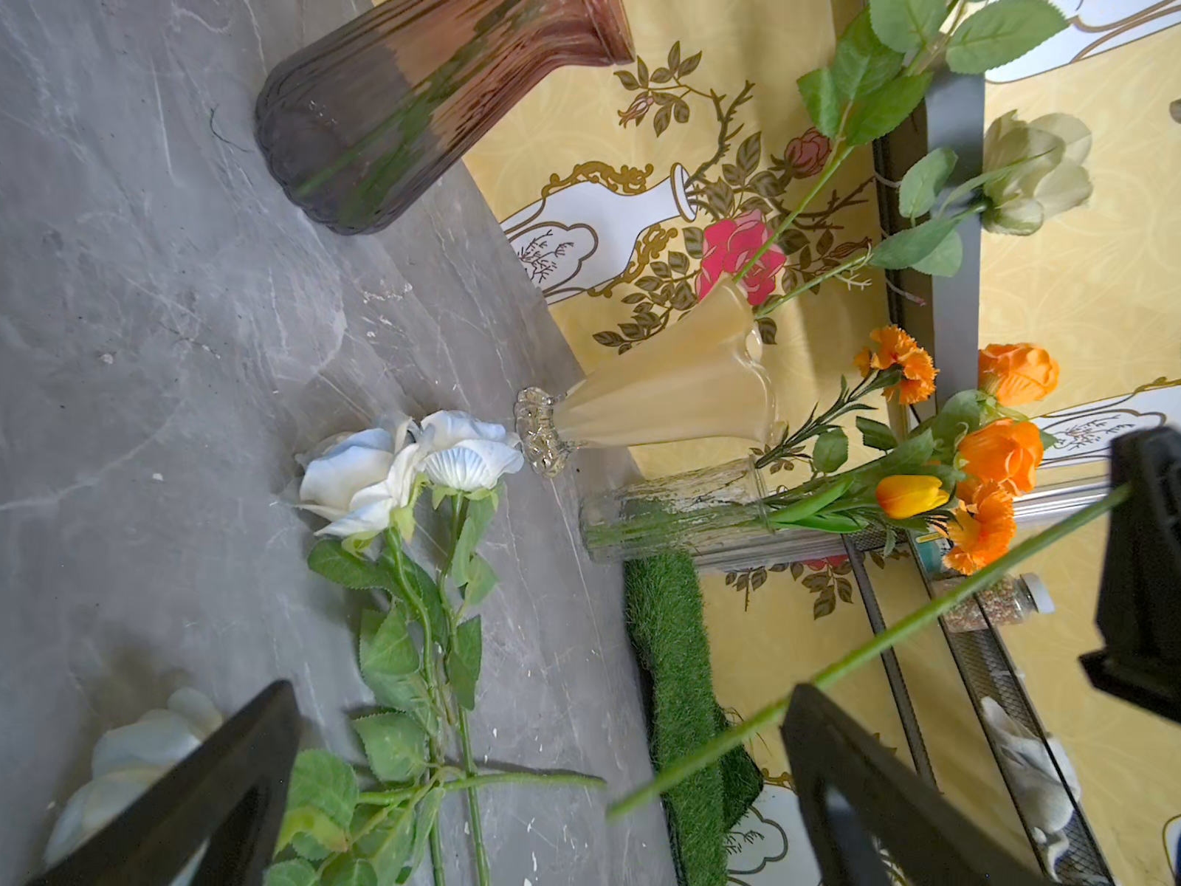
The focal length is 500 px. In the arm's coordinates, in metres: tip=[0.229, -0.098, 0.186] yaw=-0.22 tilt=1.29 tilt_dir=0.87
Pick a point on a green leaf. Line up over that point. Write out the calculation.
Green leaf: at (394, 740)
Spot straight below the gripper: (137, 728)
Offset right in the image ≈ 0.128 m
Offset up in the image ≈ 0.000 m
Image right, in the arm's axes = (cos(yaw), sin(yaw)) = (cos(-0.22), sin(-0.22)) = (0.976, -0.218)
Image up, in the arm's axes = (-sin(yaw), cos(yaw)) = (0.218, 0.976)
Move = offset right × image right + offset up × image up = 0.128 × (0.976, -0.218) + 0.000 × (0.218, 0.976) = (0.125, -0.028) m
New position = tip + move = (0.229, -0.098) + (0.125, -0.028) = (0.354, -0.126) m
Length of the move = √(0.125² + (-0.028)²) = 0.128 m
Lined up already (within 0.02 m)? 0.128 ≥ 0.02, so no
